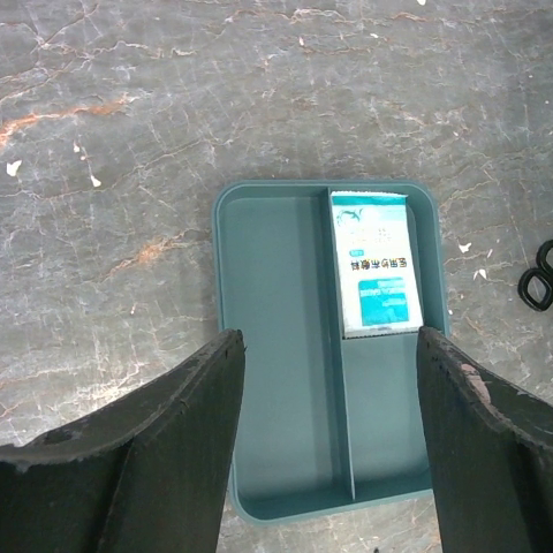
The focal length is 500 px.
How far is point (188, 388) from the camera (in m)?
0.096
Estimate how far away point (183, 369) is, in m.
0.109
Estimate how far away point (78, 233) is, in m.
0.314
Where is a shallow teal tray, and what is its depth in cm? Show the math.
Pixel: (328, 457)
Edges: (323, 181), (346, 509)
Apparent size = sqrt((346 - 323)^2 + (509 - 181)^2) = 329 px
Actual size ≈ 21.9 cm
Depth = focal length * actual size / apparent size = 500 * 21.9 / 329 = 33.3 cm
